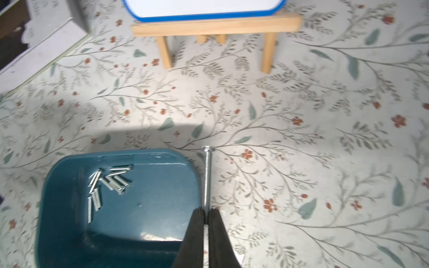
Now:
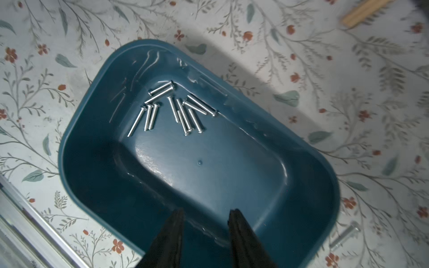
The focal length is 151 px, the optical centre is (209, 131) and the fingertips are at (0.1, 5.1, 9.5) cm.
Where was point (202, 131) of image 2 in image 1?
[129, 183]
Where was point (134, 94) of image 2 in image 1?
[82, 192]
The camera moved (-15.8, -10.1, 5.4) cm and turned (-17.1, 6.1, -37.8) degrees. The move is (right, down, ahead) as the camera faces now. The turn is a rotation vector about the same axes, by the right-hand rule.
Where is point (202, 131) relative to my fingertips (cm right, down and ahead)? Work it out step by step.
Same point in image 1: (129, 183)
Lens distortion: small
With the camera's turn undone = (129, 183) rotated by (17.1, -6.1, 37.8) degrees = (107, 73)
Parallax in x = 107 - 202 = -95 px
Pixels from centre = 107 - 209 = -102 px
Depth = (focal length * move right - pixels from centre * move ahead) / parallax = (151 * (-15.8) - (-102) * 5.4) / (-95) = (-2385.8 - (-550.8)) / (-95) = -1835 / (-95) = 19.3 cm
Right of the camera = (x - centre x) * depth / focal length = (202 - 209) * 19.3 / 151 = -0.9 cm
Down from the camera = (y - centre y) * depth / focal length = (131 - 131) * 19.3 / 151 = 0.0 cm
Offset = (right, down, depth) - fingertips = (-0.9, 0.0, 19.3) - (0.1, 5.1, 9.5) = (-1.0, -5.1, 9.8) cm
Would closing now pinch that exact spot? no
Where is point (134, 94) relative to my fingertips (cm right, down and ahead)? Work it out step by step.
Same point in image 1: (82, 192)
Lens distortion: small
With the camera's turn undone = (82, 192) rotated by (17.1, -6.1, 37.8) degrees = (53, 46)
Parallax in x = 53 - 134 = -81 px
Pixels from centre = 53 - 209 = -156 px
Depth = (focal length * move right - pixels from centre * move ahead) / parallax = (151 * (-15.8) - (-156) * 5.4) / (-81) = (-2385.8 - (-842.4)) / (-81) = -1543.4 / (-81) = 19.1 cm
Right of the camera: about -9.5 cm
Down from the camera: about -4.4 cm
Offset = (right, down, depth) - fingertips = (-9.5, -4.4, 19.1) - (0.1, 5.1, 9.5) = (-9.6, -9.5, 9.6) cm
Would closing now pinch that exact spot? no
